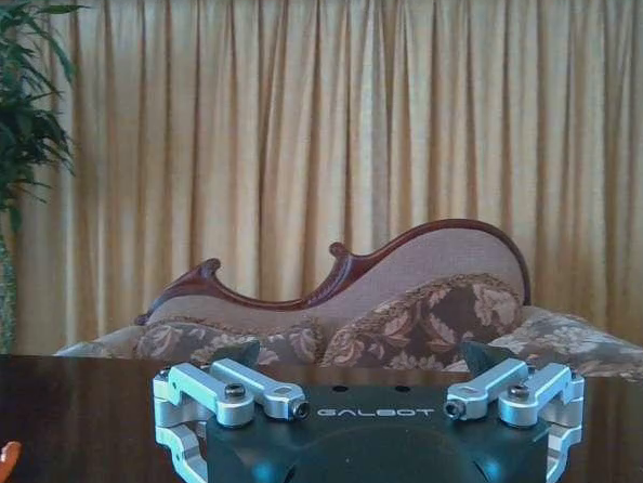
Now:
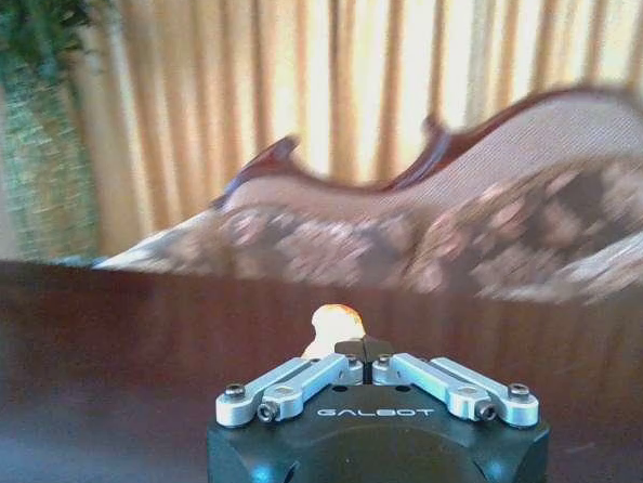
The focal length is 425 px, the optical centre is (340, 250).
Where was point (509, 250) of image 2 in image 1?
[398, 358]
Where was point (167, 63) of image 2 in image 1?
[110, 195]
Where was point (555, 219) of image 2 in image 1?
[437, 326]
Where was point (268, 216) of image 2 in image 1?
[186, 329]
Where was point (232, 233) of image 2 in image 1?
[150, 344]
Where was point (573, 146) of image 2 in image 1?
[450, 267]
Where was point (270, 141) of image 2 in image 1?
[198, 263]
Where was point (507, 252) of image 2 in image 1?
[396, 359]
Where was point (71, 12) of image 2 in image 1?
[25, 152]
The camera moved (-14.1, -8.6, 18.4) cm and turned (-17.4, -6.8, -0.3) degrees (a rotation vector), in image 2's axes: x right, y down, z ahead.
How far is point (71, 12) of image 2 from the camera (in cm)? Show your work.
Same point in image 1: (25, 152)
Lens distortion: small
Without the rotation = (25, 152) rotated by (17.4, 6.8, 0.3) degrees = (66, 14)
Parallax in x = 66 - 71 = -5 px, too small to triangulate
Depth ≈ 167.6 cm
